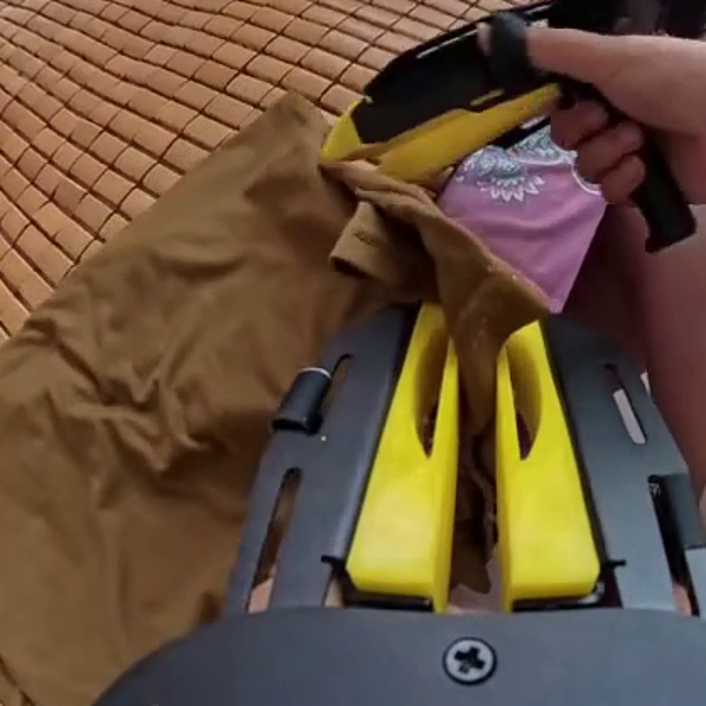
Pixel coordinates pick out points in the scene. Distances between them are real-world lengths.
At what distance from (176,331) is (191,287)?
0.092ft

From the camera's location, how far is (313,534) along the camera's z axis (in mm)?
73

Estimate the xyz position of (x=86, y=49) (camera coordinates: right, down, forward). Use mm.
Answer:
(-307, -300, 416)

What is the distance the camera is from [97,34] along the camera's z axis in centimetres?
42.0

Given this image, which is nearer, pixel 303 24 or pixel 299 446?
pixel 299 446

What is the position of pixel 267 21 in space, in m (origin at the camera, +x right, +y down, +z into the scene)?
(-0.096, -0.296, 0.377)

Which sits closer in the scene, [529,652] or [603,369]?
[529,652]

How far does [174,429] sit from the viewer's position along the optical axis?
0.274 meters

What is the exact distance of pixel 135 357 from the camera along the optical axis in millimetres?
292

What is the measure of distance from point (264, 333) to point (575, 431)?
0.224 metres

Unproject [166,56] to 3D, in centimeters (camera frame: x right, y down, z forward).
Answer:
(-19.3, -26.5, 38.9)

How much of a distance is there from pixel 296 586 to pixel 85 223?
37.3cm

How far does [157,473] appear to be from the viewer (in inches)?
10.84

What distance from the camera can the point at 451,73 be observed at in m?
0.174

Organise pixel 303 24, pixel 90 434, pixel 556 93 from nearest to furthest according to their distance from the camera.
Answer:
pixel 556 93 < pixel 90 434 < pixel 303 24

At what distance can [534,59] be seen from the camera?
0.153m

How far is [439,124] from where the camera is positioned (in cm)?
18.3

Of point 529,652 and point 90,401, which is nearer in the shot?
point 529,652

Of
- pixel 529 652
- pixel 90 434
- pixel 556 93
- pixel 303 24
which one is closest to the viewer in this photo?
pixel 529 652

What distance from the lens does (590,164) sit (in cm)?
17.4

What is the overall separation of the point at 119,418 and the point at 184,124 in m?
0.232

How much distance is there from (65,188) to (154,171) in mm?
95

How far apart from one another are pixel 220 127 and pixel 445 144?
23.4 centimetres
